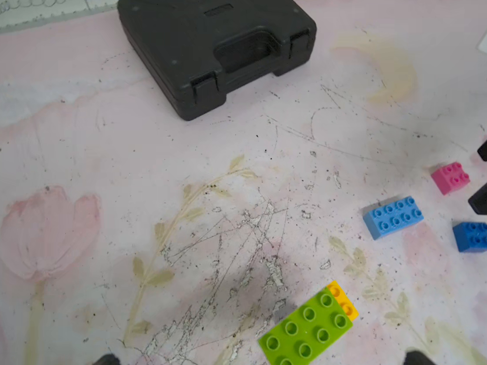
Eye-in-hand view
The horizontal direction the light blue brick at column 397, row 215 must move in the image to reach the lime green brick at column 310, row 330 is left.
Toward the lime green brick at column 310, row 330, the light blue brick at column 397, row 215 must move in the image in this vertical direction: down.
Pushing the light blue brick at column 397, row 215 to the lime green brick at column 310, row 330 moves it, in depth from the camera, closer
